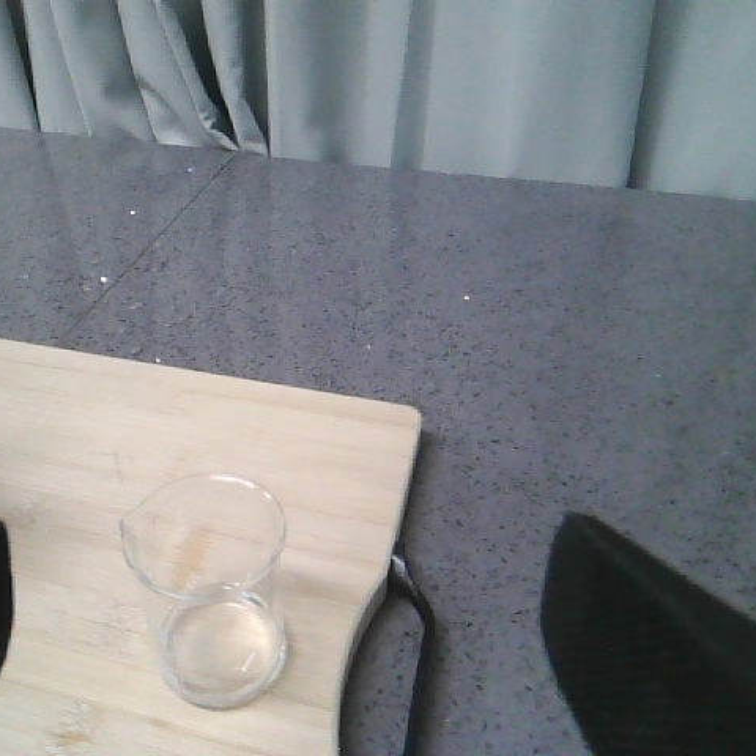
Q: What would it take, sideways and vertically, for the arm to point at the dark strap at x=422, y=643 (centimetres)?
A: 4.7cm to the right / 11.6cm down
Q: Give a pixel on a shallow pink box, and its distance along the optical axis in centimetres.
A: not in the image
